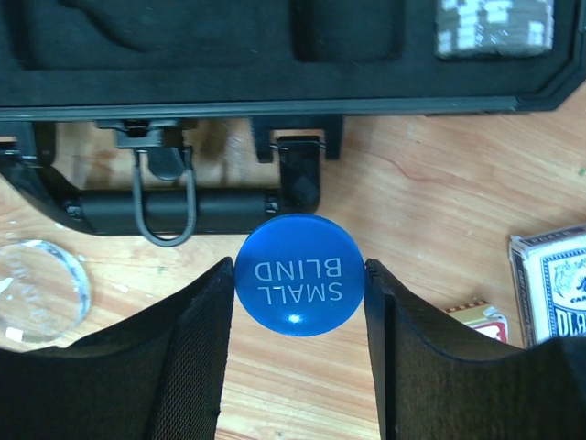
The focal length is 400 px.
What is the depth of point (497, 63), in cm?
14.1
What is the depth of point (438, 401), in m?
0.06
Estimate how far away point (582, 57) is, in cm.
14.0
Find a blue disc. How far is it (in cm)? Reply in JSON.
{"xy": [298, 263], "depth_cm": 14.4}
